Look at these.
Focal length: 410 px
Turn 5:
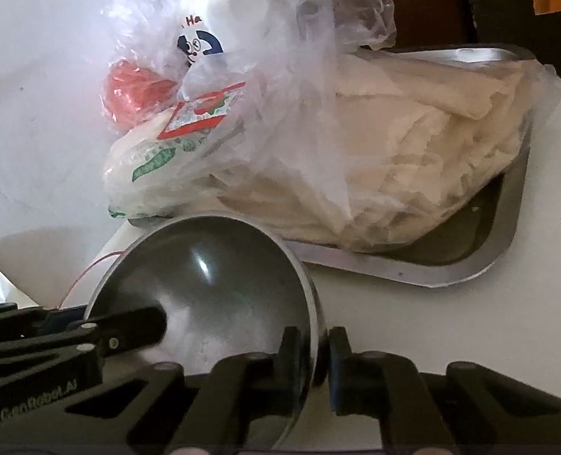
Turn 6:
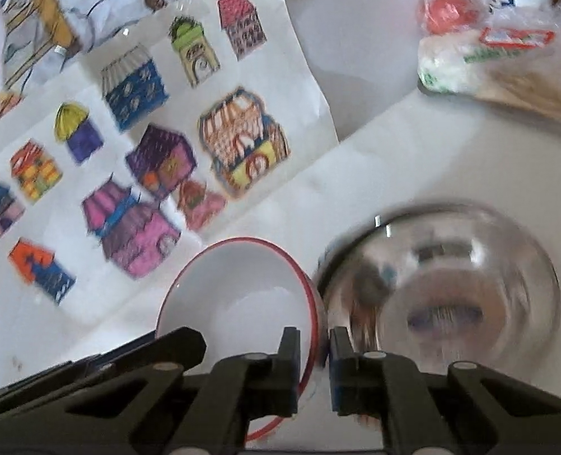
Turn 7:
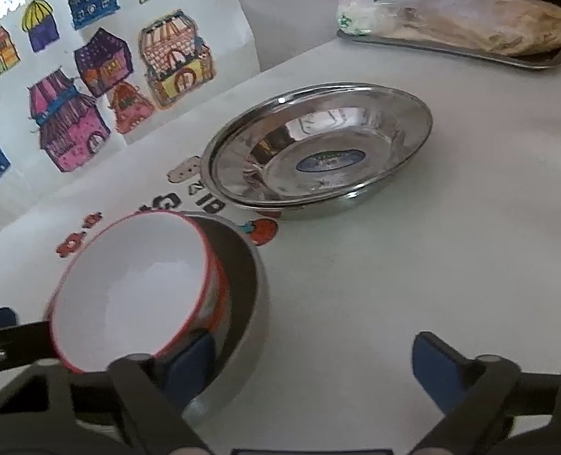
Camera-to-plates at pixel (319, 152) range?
12.2 inches

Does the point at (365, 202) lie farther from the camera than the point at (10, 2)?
No

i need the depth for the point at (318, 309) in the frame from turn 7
8.5 inches

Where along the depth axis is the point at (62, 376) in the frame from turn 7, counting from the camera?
3.0 inches

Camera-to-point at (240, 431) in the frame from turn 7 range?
6.9 inches

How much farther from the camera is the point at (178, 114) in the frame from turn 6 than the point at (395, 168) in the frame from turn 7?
5.7 inches

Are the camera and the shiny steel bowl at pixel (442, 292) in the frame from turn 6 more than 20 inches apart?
No

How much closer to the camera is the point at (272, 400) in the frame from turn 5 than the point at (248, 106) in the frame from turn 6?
12.0 inches

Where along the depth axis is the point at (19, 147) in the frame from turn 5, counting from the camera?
11.2 inches

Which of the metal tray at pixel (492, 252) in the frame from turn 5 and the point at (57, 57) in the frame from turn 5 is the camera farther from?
The point at (57, 57) in the frame from turn 5

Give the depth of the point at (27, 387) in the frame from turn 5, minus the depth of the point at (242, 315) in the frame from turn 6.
-2.8 inches

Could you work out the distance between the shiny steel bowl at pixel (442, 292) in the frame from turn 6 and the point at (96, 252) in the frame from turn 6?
12.6 inches

